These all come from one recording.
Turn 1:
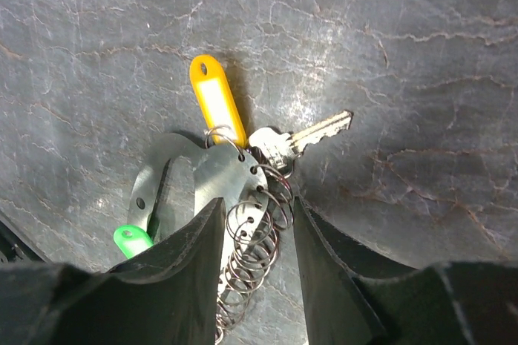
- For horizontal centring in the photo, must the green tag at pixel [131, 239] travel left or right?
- Right.
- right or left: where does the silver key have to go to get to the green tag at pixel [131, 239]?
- Left.
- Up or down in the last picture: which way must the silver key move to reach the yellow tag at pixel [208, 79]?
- Up.
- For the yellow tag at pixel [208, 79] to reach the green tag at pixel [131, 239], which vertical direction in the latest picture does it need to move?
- Down.
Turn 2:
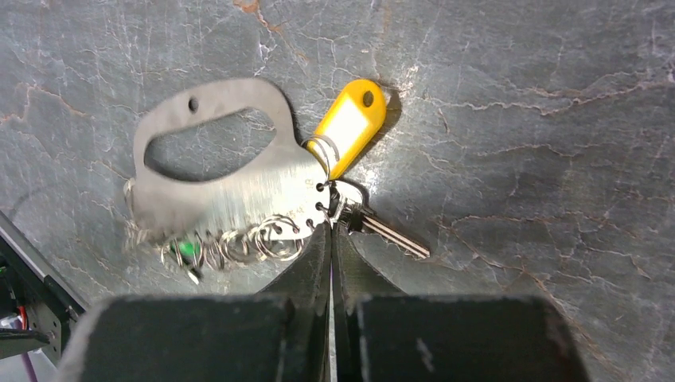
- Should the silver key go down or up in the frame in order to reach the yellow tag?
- Up.
